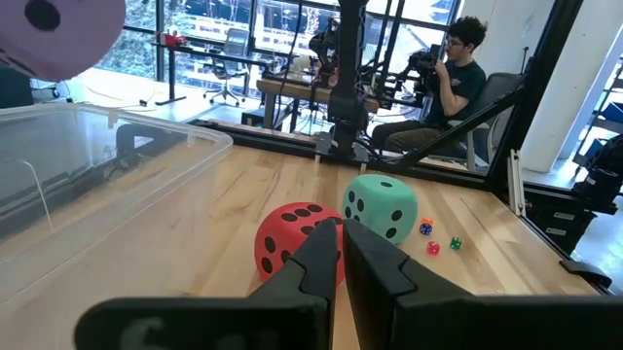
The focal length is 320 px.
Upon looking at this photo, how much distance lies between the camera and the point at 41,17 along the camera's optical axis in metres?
0.174

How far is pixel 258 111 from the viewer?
117.84 inches

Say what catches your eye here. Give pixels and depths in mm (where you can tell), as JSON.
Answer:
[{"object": "seated person", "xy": [458, 67]}, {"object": "red die", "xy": [291, 238], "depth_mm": 297}]

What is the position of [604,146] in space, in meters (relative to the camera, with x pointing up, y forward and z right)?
(0.073, 0.715, 0.669)

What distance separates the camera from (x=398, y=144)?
7.597 ft

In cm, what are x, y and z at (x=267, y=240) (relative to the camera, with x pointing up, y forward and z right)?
(-6.2, 31.5, -4.6)

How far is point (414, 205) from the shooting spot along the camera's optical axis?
1.414 feet

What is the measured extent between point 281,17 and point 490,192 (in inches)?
149.60

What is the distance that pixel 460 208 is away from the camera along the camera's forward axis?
24.42 inches

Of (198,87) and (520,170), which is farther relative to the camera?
(198,87)

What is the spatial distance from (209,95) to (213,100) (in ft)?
0.359

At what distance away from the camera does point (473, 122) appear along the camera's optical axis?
686 millimetres

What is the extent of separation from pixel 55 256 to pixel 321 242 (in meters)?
0.123

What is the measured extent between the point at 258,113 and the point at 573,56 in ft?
11.795

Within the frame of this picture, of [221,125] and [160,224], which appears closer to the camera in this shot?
[160,224]

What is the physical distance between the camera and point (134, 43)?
431.2 centimetres

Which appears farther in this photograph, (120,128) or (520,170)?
(520,170)

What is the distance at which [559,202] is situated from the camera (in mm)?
734
